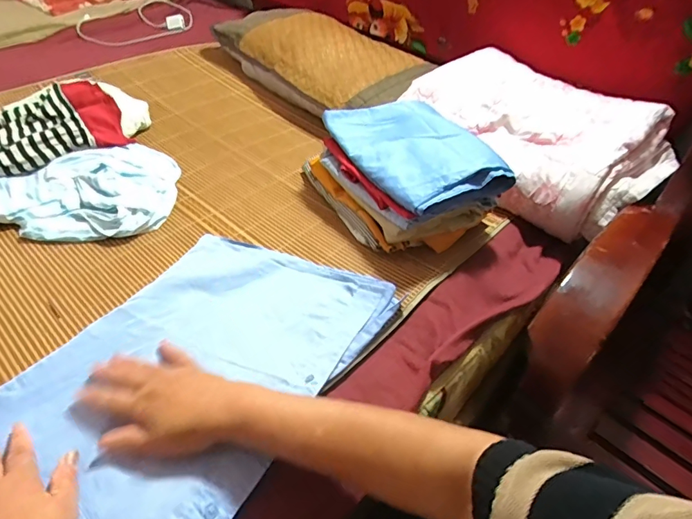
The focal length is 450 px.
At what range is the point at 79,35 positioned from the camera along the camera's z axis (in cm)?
122.6

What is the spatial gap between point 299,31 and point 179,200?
56.4 centimetres

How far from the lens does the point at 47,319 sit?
1.805 feet

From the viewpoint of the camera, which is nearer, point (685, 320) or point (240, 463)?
point (240, 463)

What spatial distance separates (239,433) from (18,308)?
0.355 meters

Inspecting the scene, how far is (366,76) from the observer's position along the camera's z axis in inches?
38.33

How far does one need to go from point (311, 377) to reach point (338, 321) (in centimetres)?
9.5

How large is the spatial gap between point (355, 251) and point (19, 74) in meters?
0.970

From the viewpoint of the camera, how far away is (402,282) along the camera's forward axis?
0.629m

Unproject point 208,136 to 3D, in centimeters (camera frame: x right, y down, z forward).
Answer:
(-28.3, -25.3, 93.0)

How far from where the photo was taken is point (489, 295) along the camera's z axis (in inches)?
25.15

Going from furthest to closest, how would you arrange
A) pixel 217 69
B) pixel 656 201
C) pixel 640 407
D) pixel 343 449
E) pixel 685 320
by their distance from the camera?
pixel 217 69 → pixel 685 320 → pixel 656 201 → pixel 640 407 → pixel 343 449

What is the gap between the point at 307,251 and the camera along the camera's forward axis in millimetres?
697

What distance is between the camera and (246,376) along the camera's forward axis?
0.509m

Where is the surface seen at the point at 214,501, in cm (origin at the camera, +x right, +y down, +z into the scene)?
(-11.6, 21.3, 39.9)

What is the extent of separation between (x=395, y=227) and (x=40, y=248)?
49.9cm

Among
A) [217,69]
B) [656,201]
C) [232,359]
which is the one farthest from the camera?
[217,69]

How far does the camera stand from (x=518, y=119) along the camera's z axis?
2.585ft

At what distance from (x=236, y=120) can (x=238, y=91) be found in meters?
0.136

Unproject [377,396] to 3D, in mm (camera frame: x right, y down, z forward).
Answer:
(36, 156, 516)

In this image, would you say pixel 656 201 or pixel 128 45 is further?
pixel 128 45

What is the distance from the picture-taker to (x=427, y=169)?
65.0cm
